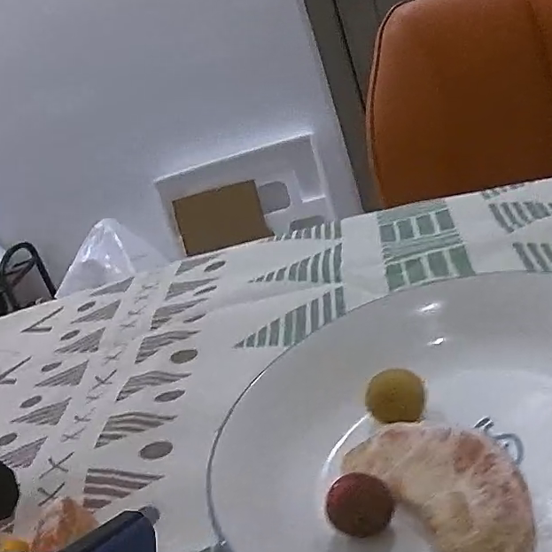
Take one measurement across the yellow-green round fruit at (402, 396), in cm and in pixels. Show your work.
Real span ≈ 2.7 cm
Endpoints: (364, 396), (425, 396)
Span in pixels = 425 - 364 = 61 px
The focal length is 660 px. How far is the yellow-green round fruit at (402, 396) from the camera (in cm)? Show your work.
Distance from the camera = focal length × real span / span in pixels = 660 × 2.7 / 61 = 29.2 cm
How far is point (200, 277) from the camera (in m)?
0.526
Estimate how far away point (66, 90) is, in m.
1.587
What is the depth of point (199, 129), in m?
1.656
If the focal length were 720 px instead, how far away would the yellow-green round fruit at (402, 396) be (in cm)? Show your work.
Distance from the camera = focal length × real span / span in pixels = 720 × 2.7 / 61 = 31.9 cm
